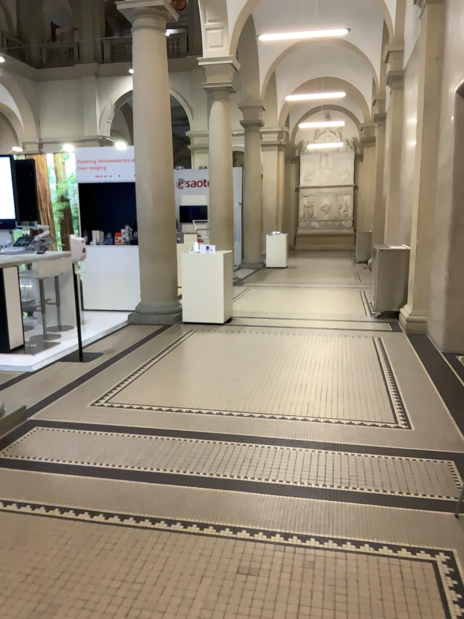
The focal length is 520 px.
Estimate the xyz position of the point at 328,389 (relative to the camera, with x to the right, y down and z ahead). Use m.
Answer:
(0.82, 0.73, 4.33)

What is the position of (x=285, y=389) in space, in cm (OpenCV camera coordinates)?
(46, 73, 436)

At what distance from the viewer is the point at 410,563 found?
83.6 inches

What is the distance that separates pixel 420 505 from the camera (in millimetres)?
2582

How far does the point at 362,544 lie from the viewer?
2277 millimetres

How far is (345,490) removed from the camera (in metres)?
2.73

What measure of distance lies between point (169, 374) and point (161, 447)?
152 centimetres

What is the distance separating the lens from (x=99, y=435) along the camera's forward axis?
345cm

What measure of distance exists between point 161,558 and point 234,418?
160cm

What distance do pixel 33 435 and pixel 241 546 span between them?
1812 millimetres

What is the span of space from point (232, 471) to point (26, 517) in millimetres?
1094

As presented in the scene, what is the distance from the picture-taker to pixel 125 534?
2.37 meters

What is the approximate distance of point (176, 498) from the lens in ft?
8.79

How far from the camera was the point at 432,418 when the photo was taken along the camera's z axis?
368 cm

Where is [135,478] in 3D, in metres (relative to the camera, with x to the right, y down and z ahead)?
(-0.53, 0.98, 2.88)

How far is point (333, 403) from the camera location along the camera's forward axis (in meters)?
4.01
